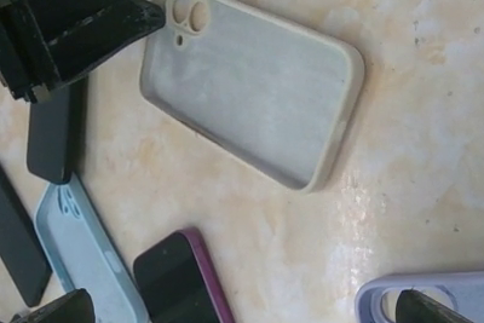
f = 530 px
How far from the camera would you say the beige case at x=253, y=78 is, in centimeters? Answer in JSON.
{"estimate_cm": 28.1}

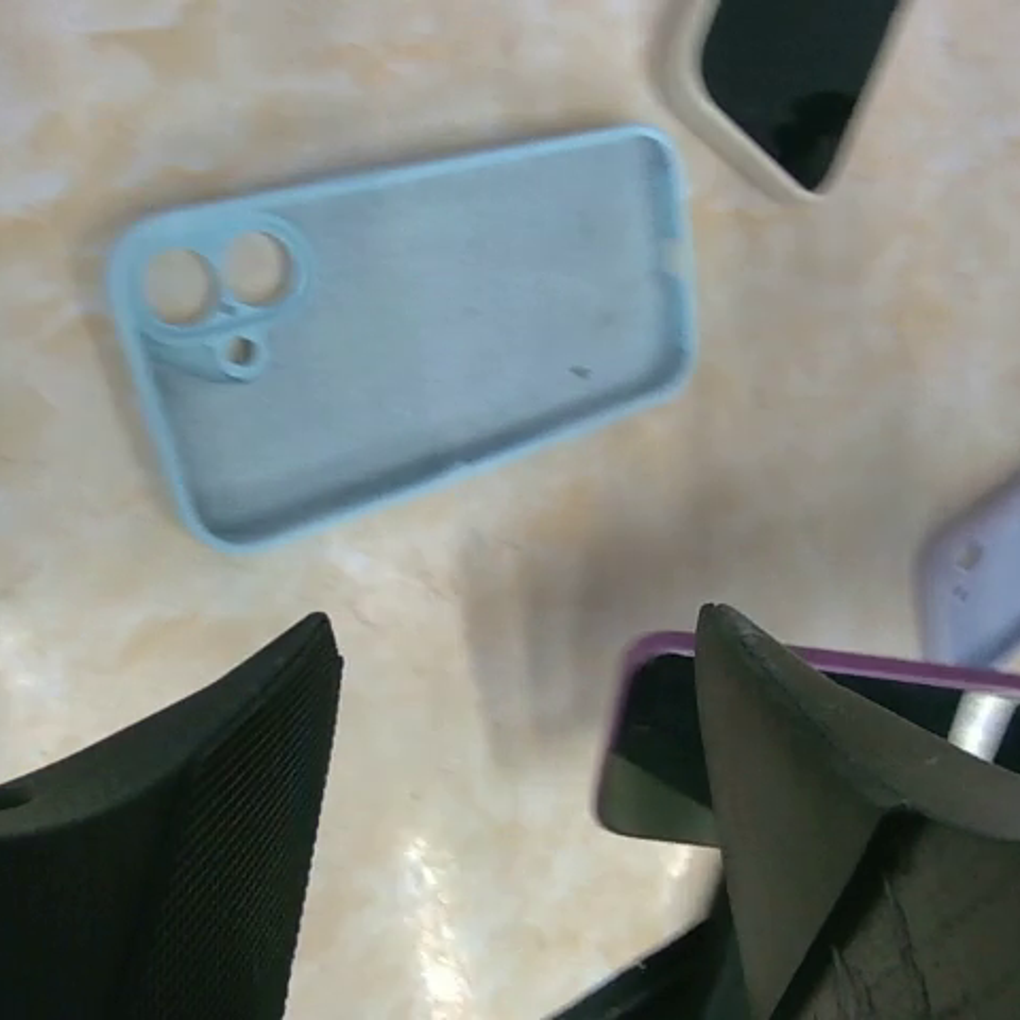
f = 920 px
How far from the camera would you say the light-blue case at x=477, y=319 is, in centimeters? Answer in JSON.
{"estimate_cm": 23.9}

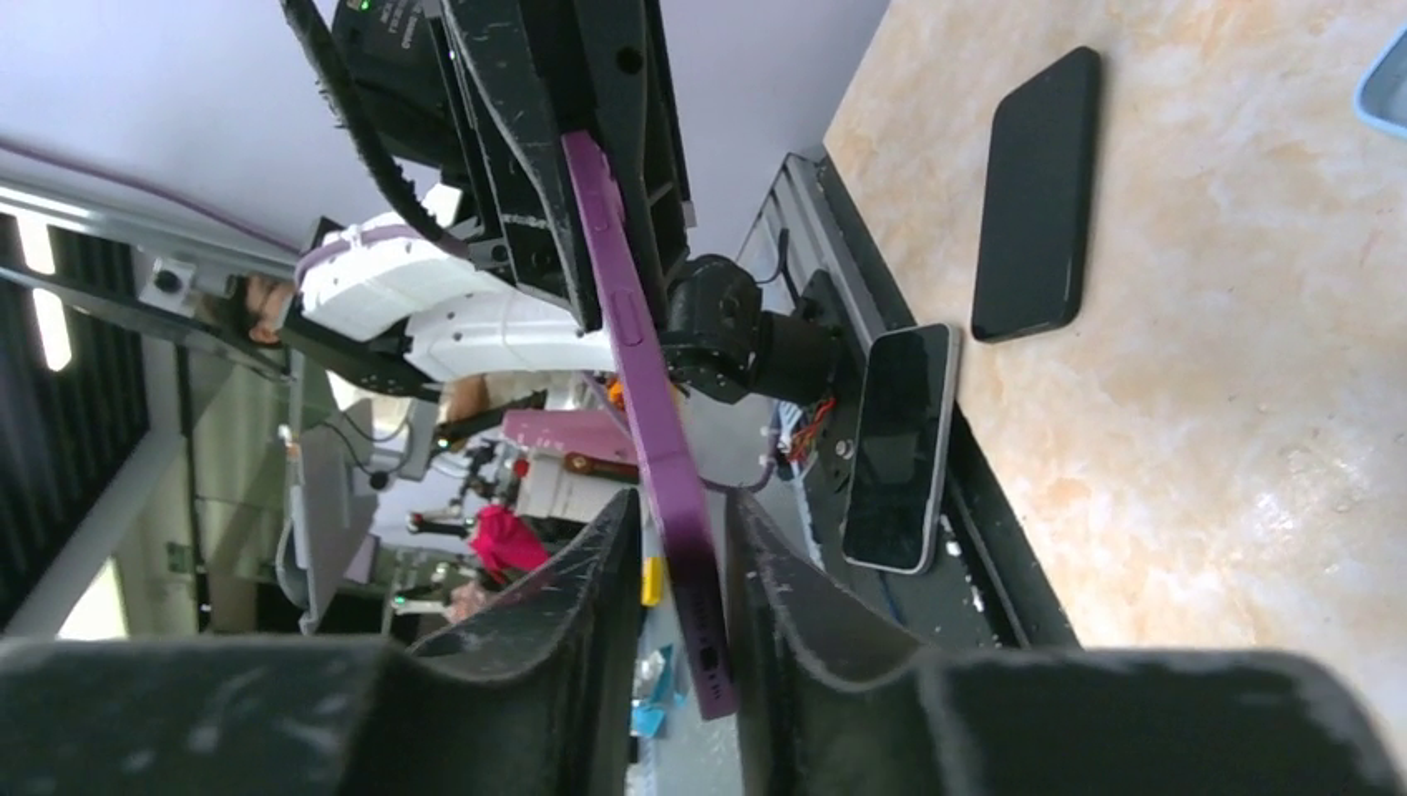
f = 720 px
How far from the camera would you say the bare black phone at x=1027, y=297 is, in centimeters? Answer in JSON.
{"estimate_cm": 36.2}

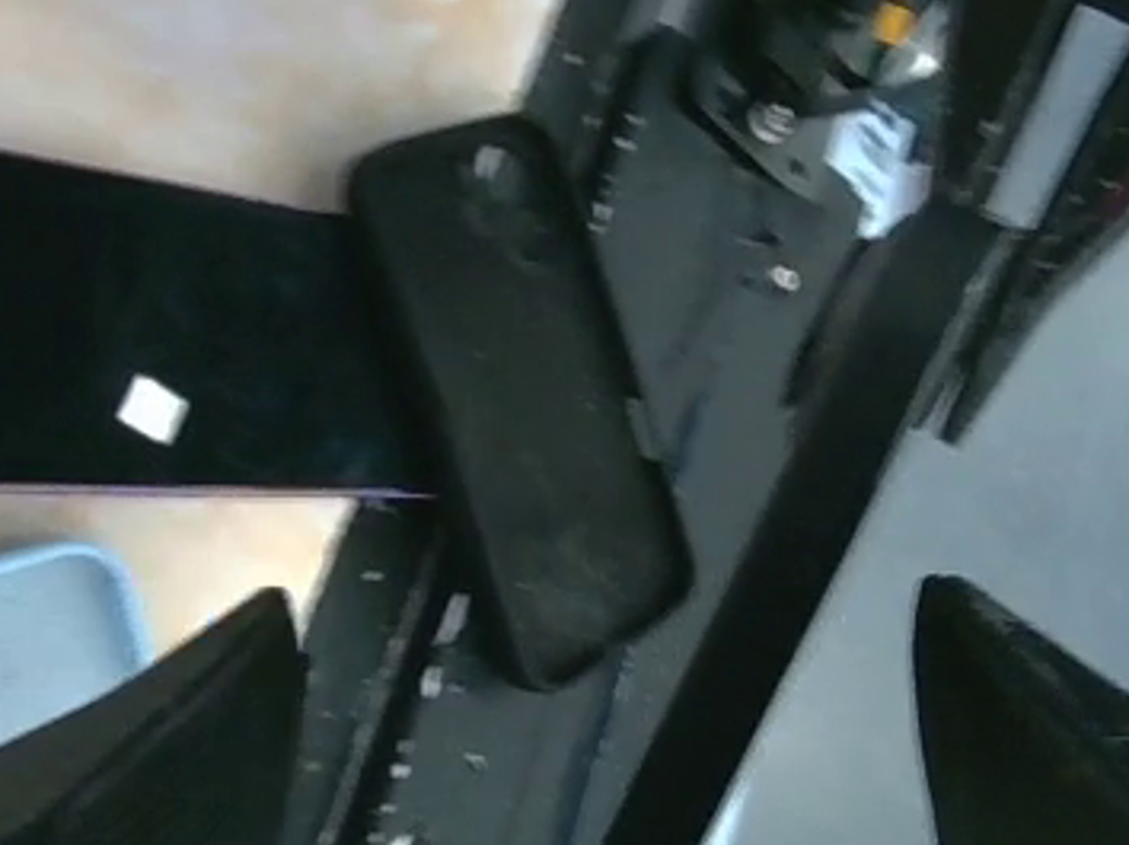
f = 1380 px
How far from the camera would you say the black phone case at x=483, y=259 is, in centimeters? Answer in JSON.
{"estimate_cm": 37.2}

